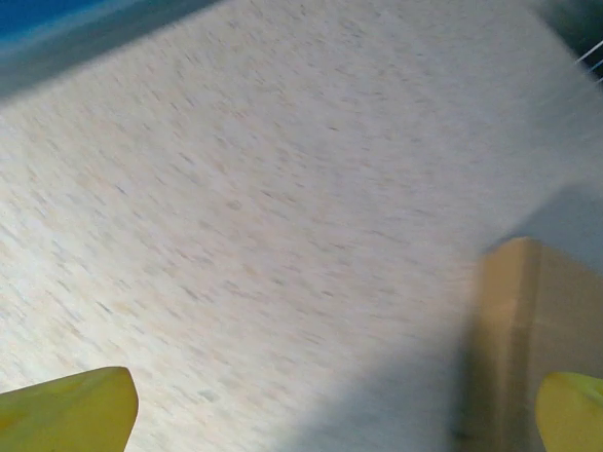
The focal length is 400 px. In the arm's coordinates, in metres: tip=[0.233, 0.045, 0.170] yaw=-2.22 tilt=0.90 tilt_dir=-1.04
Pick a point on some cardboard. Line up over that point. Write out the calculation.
Cardboard: pixel (549, 315)
Where the gripper would land: (216, 388)
Offset right in the picture ≈ 0.208 m
Offset up in the picture ≈ 0.047 m
Picture right, in the arm's axes = (cos(yaw), sin(yaw)) = (cos(-2.22), sin(-2.22)) = (-0.605, -0.797)
Picture up, in the arm's axes = (-sin(yaw), cos(yaw)) = (0.797, -0.605)
Move = offset right · picture right + offset up · picture up = 0.208 · (-0.605, -0.797) + 0.047 · (0.797, -0.605) = (-0.088, -0.194) m
Target = tip + move = (0.233, 0.045) + (-0.088, -0.194) = (0.145, -0.149) m
Distance to move = √((-0.088)² + (-0.194)²) = 0.213 m
Lined up before moving (within 0.02 m)? 0.213 ≥ 0.02, so no
